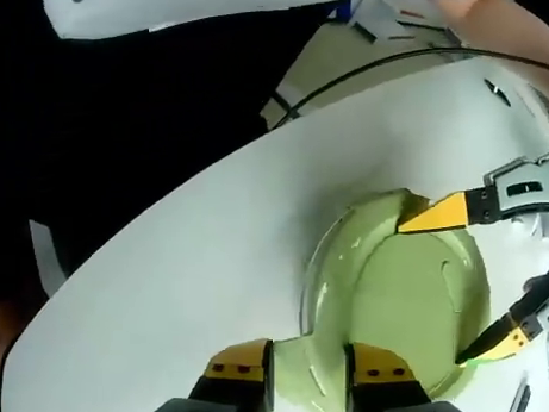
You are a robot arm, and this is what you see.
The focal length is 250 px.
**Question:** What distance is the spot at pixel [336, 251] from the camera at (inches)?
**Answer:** 5.9

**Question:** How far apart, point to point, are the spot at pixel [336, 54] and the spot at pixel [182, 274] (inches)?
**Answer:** 82.8

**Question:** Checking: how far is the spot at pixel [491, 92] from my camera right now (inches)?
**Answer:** 26.1

